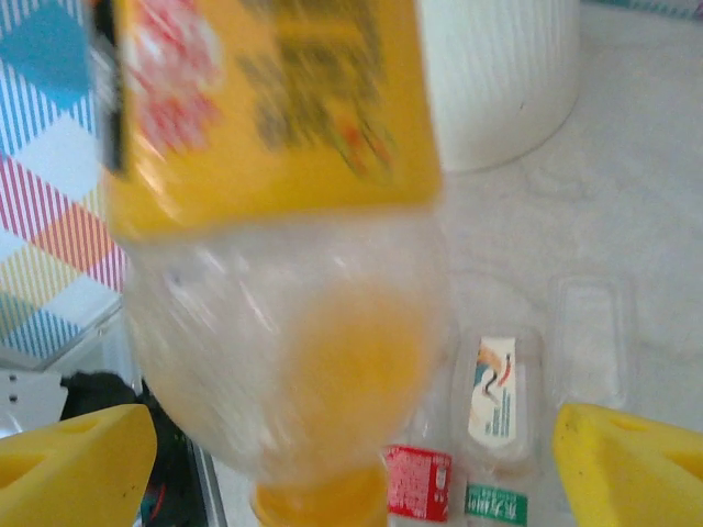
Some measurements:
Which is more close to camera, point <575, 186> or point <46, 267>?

Point <575, 186>.

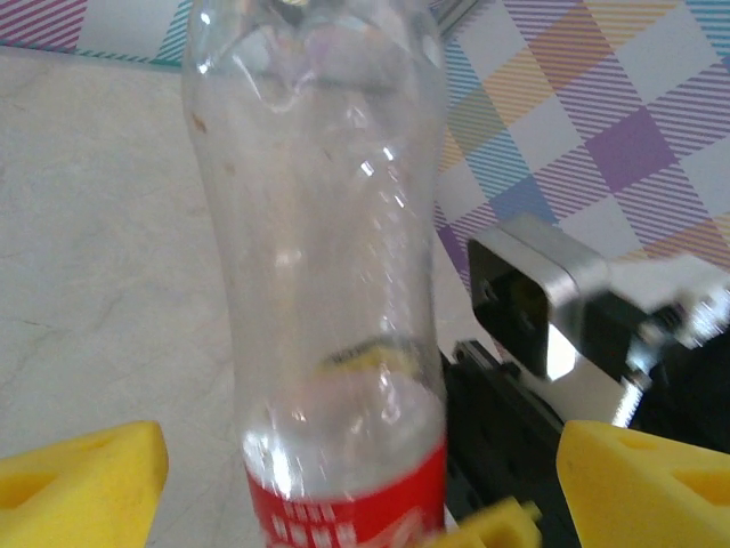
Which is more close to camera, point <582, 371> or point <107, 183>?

Point <582, 371>.

